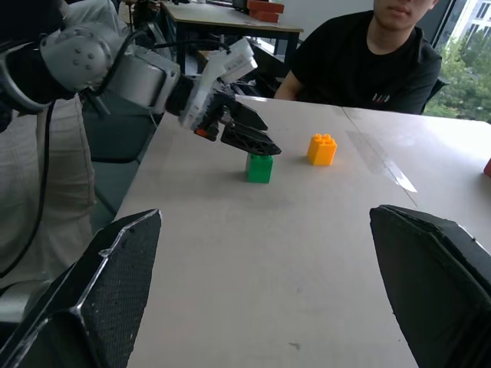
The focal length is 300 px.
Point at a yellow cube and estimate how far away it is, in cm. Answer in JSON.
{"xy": [323, 147], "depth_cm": 45.8}
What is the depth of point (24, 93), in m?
0.303
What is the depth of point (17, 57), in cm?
29.0
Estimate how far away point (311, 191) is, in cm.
41.2
